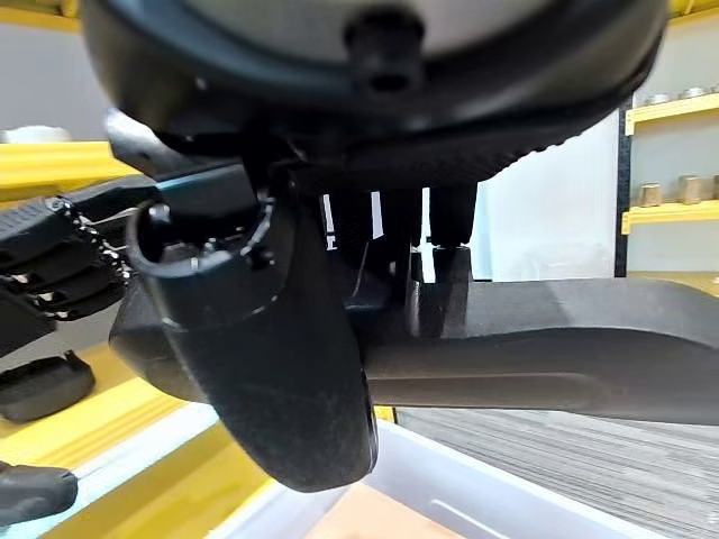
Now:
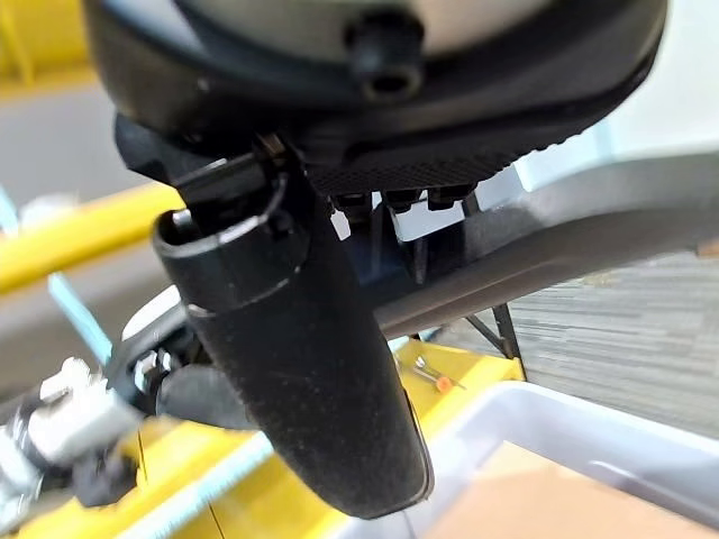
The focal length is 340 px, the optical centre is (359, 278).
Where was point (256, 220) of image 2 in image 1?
moved
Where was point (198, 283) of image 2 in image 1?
on the gripper
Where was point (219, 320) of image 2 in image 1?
on the gripper
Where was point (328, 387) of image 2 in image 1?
on the gripper
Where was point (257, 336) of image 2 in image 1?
on the gripper
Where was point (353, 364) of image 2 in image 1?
on the gripper
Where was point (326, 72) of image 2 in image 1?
on the gripper
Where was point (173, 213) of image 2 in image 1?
on the gripper
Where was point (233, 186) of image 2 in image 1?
on the gripper
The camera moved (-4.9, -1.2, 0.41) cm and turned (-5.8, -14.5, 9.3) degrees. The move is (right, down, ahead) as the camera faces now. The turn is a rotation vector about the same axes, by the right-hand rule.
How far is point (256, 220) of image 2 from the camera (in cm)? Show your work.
Match in image 1: it moved, so can't triangulate
Depth by eye ≈ 6.1 cm
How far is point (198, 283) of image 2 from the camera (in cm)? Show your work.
Match in image 1: it moves with the camera, so can't triangulate
Depth by eye ≈ 6.3 cm
